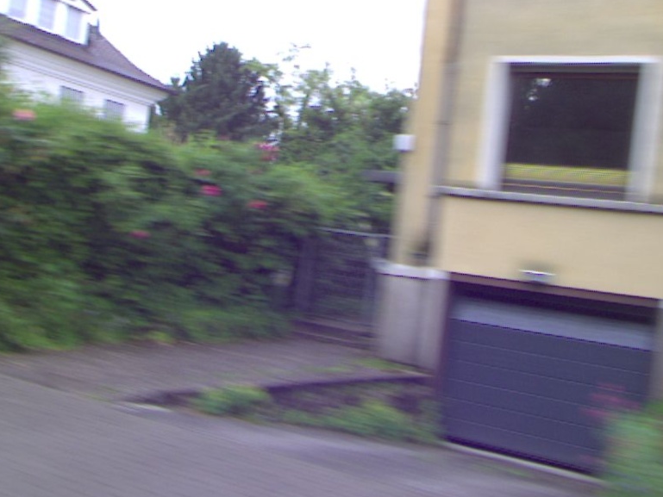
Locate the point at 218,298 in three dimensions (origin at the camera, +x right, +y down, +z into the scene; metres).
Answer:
(-1.59, 0.68, 11.90)

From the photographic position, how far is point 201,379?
26.4ft

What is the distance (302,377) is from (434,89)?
5.09m

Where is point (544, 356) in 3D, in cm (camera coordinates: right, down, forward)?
(243, 119, 981)

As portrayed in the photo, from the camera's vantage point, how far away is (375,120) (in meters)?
34.1

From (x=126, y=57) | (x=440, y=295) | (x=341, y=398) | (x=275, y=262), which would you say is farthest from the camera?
(x=126, y=57)

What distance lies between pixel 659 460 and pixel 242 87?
36234 mm

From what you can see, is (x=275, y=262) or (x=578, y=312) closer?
(x=578, y=312)

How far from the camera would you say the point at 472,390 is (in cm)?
1020

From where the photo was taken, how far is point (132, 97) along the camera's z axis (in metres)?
29.5

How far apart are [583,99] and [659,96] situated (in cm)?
402

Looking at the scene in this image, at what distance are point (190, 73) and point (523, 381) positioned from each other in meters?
34.6

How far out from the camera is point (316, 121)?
40.5m

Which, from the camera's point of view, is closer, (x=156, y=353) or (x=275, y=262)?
(x=156, y=353)

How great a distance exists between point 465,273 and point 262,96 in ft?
114

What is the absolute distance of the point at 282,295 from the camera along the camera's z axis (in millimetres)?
13373

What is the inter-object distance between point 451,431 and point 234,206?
13.2ft

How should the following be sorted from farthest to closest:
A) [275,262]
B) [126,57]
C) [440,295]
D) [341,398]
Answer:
[126,57] → [275,262] → [440,295] → [341,398]

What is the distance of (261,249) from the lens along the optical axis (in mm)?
12168

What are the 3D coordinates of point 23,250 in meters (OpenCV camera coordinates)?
(-3.34, 0.02, 9.13)

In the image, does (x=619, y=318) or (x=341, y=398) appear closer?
(x=341, y=398)

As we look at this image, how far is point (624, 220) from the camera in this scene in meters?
9.35

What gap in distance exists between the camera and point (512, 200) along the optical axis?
32.4ft
